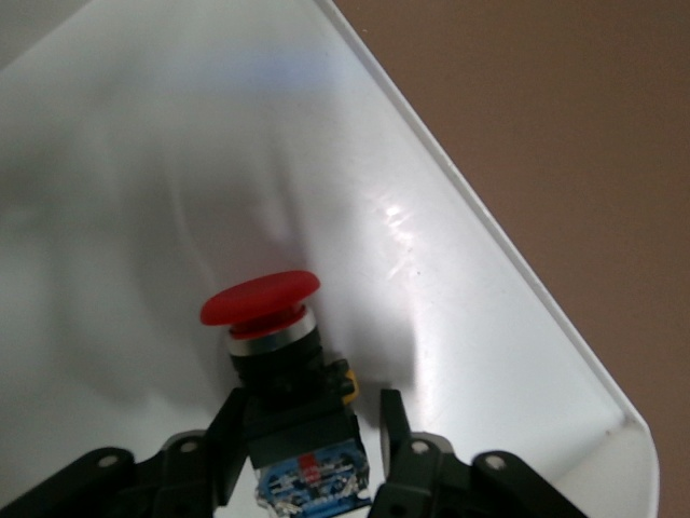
Point to a button. -> column 260, row 299
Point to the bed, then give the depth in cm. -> I don't see the bed anywhere in the frame.
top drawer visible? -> No.
